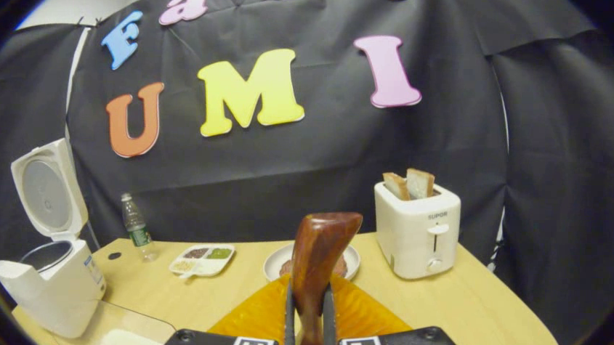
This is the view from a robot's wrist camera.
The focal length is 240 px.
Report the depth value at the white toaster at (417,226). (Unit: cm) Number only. 33.9
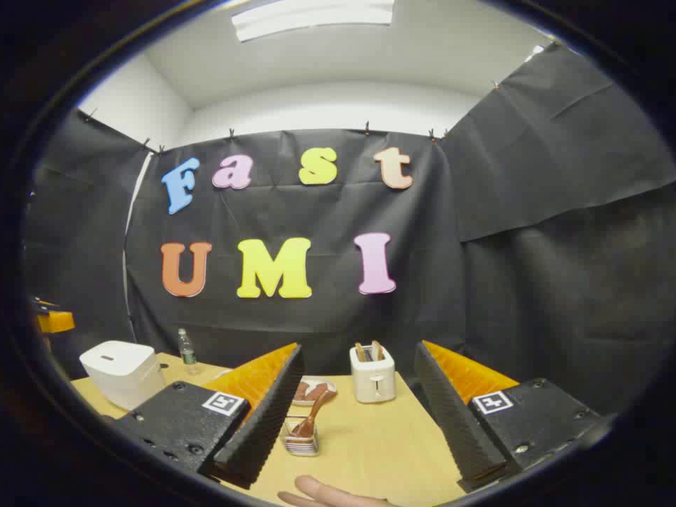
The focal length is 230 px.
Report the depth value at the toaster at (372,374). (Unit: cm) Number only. 55.5
